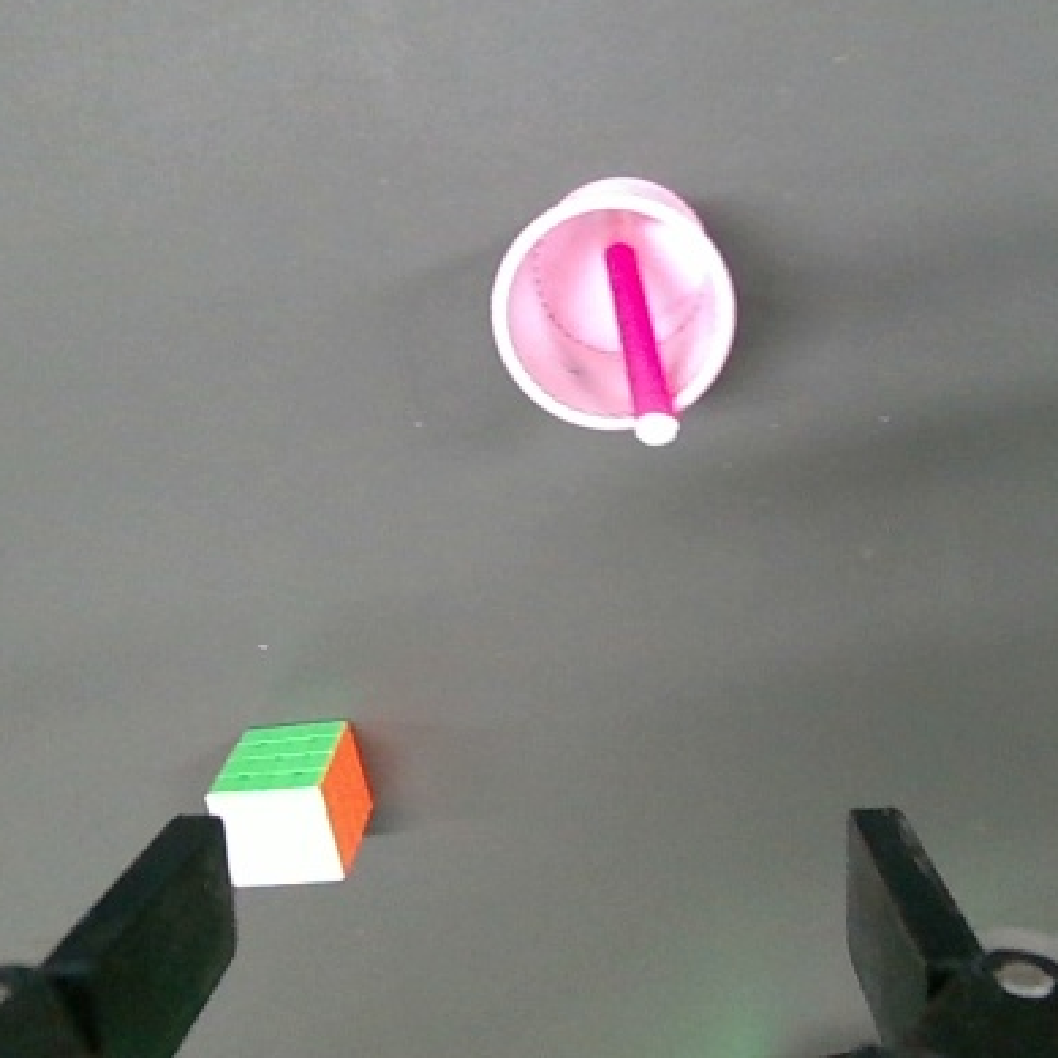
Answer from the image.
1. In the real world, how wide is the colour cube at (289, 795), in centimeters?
Approximately 9 centimeters.
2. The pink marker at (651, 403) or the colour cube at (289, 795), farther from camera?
The colour cube.
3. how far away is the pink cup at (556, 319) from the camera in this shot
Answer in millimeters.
Approximately 491 millimeters.
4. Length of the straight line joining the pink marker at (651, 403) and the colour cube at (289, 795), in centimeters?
Approximately 29 centimeters.
